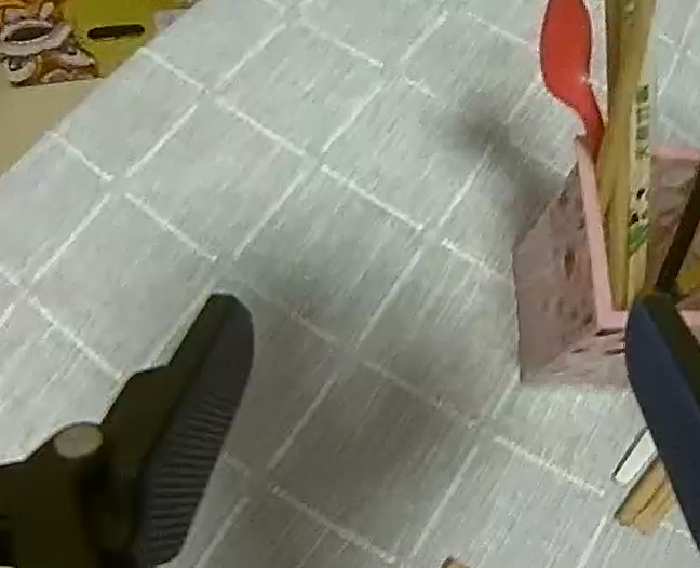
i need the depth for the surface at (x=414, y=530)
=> 27.4 cm
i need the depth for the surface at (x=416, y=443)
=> 28.8 cm
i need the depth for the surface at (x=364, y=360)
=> 30.0 cm
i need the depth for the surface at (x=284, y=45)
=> 35.8 cm
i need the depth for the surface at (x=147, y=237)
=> 31.1 cm
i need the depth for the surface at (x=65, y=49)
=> 58.3 cm
